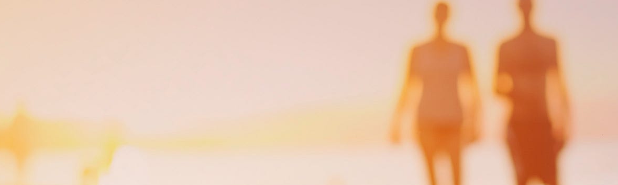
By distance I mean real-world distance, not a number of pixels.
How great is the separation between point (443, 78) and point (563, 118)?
41.7 inches

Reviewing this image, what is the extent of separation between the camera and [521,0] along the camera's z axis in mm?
7952

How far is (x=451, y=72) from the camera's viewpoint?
334 inches

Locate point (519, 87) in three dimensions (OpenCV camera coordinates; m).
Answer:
(1.60, -0.04, 7.94)

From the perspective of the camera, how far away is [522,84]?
7937mm

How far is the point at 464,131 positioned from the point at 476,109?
208 millimetres

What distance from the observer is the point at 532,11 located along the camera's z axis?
8.06m

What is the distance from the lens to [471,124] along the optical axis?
8.49 metres

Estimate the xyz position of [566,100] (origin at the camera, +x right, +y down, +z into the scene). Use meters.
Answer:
(1.94, 0.06, 7.85)

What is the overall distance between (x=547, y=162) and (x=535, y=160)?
9 centimetres

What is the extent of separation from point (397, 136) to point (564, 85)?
140 centimetres

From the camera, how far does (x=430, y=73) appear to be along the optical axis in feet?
27.9

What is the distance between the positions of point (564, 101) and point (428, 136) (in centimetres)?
122

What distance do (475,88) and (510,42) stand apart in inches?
23.9

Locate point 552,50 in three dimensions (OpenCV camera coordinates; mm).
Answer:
(1862, -322, 7943)

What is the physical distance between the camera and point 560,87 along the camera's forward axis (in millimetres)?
7895

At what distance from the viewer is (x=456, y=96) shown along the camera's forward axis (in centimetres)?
845

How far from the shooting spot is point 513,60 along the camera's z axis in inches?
316
